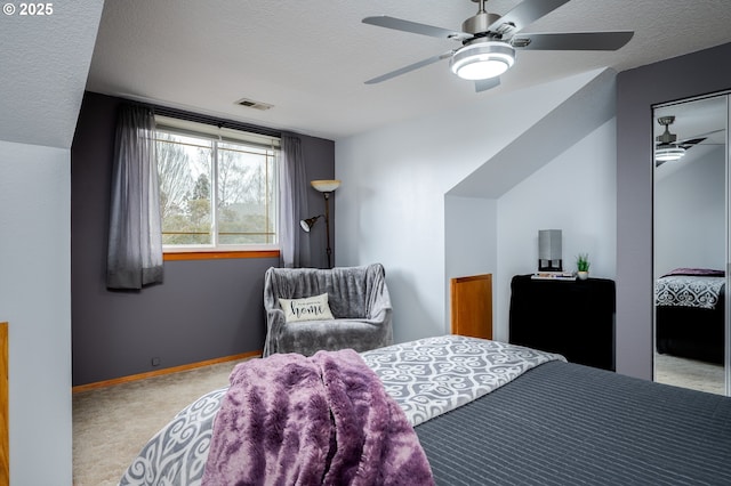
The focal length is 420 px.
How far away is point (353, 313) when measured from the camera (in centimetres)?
412

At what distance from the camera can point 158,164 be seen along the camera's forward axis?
3723 mm

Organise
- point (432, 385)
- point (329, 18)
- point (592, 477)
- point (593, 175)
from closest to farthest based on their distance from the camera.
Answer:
point (592, 477) < point (432, 385) < point (329, 18) < point (593, 175)

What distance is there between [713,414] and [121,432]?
2943mm

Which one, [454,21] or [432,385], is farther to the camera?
[454,21]

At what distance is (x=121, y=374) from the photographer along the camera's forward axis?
3459 mm

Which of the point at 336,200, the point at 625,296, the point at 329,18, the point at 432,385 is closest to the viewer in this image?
the point at 432,385

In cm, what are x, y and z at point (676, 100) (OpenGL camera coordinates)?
(207, 95, -280)

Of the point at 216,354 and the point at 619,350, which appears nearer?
the point at 619,350

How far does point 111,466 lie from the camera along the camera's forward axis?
2.19 m

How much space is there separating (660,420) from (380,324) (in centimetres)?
251

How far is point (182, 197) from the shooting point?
3.90 m

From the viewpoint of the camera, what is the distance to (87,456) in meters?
2.29

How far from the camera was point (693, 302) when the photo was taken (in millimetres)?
2801

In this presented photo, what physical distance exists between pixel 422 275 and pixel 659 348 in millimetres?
1939

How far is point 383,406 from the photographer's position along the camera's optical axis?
1.04 meters

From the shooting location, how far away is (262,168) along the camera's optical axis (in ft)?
14.5

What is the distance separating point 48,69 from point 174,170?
2679mm

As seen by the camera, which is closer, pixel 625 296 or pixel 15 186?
pixel 15 186

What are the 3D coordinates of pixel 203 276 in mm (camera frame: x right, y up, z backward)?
(-1515, -316, -3936)

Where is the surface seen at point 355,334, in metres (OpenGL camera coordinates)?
(-0.08, -0.78, -3.56)

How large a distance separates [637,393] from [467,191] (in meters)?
2.72

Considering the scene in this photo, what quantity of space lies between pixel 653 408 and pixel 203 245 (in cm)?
367
